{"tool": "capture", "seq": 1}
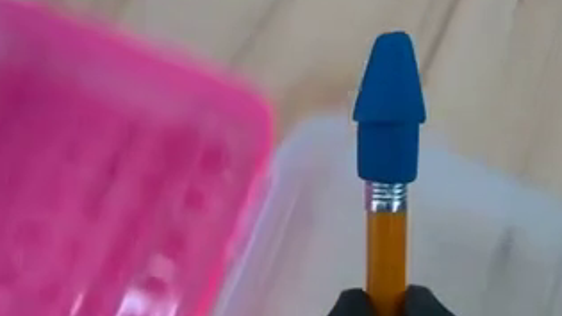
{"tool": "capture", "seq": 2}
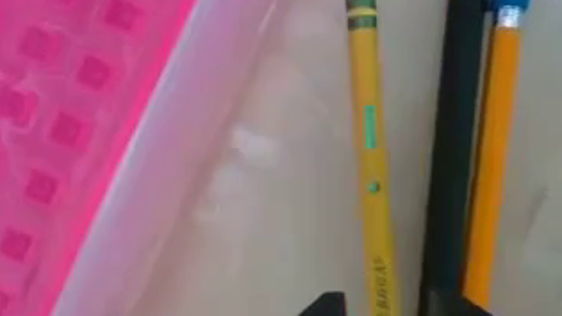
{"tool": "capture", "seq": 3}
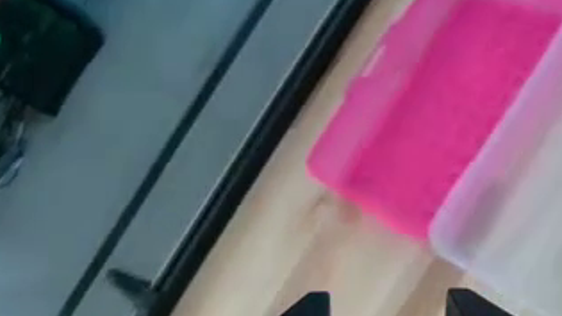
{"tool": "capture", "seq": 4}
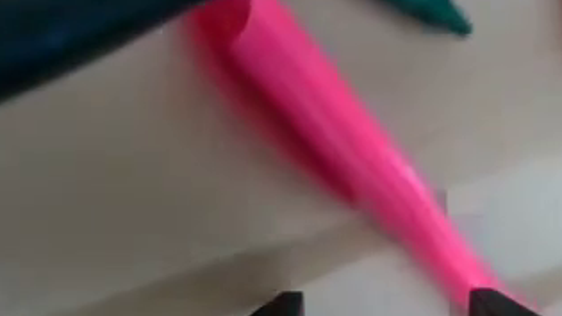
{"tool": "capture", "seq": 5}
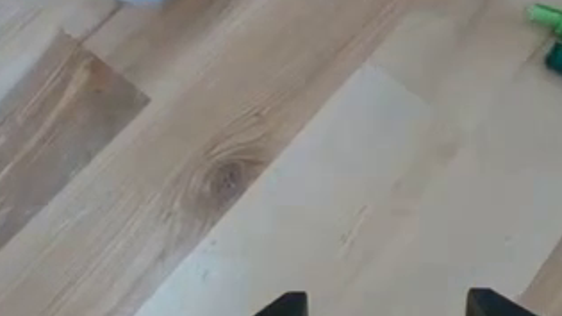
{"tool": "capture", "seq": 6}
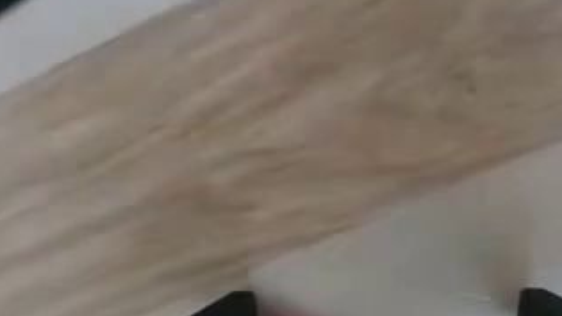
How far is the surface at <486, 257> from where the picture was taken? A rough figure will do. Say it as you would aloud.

one hundred four millimetres

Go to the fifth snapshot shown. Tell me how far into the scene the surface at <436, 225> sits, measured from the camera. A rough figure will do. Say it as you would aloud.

one hundred seventy-nine millimetres

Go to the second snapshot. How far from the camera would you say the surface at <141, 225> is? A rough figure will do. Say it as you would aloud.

one hundred fifty-one millimetres

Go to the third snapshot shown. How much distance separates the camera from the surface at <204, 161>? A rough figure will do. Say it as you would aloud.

two thousand seventy-seven millimetres

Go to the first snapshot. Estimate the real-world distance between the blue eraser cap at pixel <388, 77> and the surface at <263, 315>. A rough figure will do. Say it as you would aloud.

one hundred thirty-six millimetres

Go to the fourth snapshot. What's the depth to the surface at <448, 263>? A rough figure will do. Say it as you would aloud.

one hundred twenty-two millimetres

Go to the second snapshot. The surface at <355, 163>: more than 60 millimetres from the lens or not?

yep

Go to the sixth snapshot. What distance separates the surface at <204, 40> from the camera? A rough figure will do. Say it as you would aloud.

ninety-six millimetres

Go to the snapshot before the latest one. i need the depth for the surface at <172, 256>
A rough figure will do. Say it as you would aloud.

one hundred seventy-five millimetres

